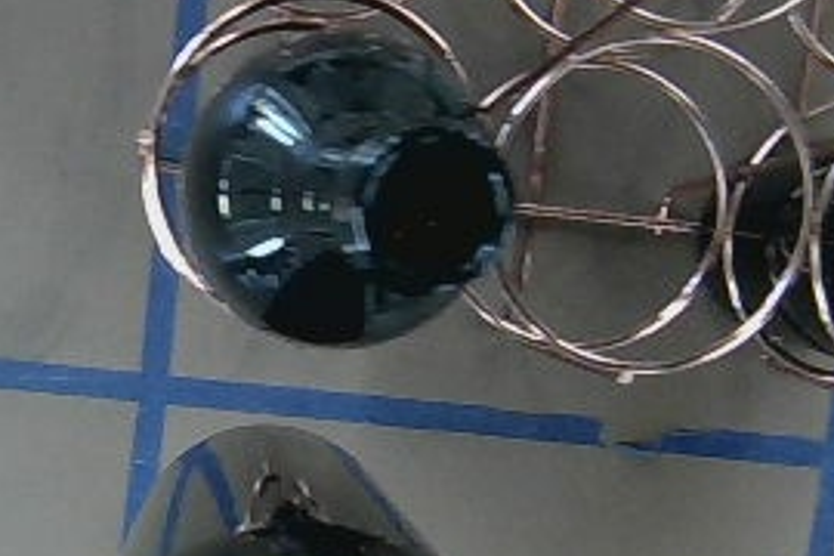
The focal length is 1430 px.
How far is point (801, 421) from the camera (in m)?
0.49
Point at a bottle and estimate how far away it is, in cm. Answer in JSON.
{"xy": [344, 174], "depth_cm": 24.0}
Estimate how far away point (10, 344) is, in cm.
47.4
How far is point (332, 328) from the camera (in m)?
0.32
